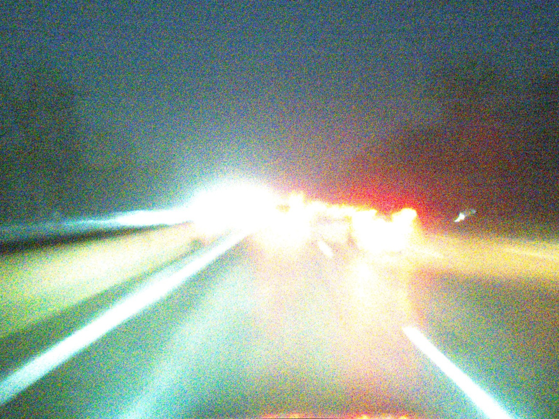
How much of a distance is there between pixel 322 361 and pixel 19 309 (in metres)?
3.95

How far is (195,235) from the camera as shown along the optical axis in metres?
22.0

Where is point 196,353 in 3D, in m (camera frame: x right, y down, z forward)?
(-0.89, 1.47, 6.08)

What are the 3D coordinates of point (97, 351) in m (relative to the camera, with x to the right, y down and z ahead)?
(-1.90, 1.42, 5.96)

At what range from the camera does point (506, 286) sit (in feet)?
36.5

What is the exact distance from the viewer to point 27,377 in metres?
5.12

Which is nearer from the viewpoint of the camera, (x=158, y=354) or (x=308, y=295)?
(x=158, y=354)

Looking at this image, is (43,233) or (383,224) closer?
(43,233)

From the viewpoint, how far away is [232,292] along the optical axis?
33.1 feet

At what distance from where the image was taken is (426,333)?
270 inches

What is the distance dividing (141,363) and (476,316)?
15.6ft

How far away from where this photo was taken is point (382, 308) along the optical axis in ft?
28.4

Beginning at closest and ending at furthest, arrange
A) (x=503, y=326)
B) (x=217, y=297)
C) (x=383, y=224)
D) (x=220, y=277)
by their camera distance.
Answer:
(x=503, y=326), (x=217, y=297), (x=220, y=277), (x=383, y=224)

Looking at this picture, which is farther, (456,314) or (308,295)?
(308,295)

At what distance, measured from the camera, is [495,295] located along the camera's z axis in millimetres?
10012

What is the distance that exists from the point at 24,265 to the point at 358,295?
210 inches

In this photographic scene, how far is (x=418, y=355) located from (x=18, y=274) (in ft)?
16.6

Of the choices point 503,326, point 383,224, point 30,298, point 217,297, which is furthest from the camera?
point 383,224

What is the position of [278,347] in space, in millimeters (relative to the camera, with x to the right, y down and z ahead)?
(-13, 1431, 6138)

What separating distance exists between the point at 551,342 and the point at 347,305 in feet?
10.4

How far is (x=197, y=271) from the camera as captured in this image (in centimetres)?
1360

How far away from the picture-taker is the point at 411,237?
18153 mm

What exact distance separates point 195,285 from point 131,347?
4.62 metres
